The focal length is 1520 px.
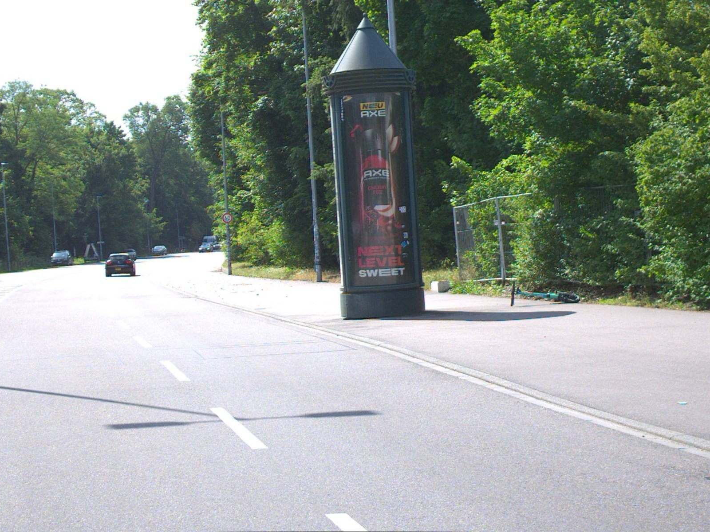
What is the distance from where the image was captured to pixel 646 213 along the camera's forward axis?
27.1 meters

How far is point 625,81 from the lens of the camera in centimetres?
2676

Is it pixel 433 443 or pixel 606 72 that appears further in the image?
pixel 606 72

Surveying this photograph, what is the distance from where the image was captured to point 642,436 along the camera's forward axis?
480 inches

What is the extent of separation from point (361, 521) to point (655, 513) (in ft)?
5.56

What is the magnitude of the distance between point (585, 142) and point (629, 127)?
1562 mm

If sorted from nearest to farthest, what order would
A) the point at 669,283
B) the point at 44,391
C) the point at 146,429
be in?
the point at 146,429
the point at 44,391
the point at 669,283

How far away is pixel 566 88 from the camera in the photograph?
28.9 meters

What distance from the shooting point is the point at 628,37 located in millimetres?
28413

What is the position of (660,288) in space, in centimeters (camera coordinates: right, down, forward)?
(527, 38, 2632)

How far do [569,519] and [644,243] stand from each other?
1876 centimetres

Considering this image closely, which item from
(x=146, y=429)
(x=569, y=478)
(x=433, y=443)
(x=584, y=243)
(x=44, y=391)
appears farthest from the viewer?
(x=584, y=243)

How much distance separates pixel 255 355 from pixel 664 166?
735cm

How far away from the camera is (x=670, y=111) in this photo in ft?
85.3

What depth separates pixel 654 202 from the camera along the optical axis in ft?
87.4

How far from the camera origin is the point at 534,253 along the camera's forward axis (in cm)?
3102

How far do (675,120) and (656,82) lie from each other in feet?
10.0

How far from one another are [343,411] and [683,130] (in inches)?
468

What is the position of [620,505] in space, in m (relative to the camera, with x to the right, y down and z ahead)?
(1.56, 1.40, 8.98)

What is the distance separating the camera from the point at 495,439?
12144 mm

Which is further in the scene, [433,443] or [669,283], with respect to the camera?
[669,283]

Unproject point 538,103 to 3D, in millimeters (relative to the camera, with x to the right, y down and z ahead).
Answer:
(3326, -2922, 27584)

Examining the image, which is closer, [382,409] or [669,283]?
[382,409]
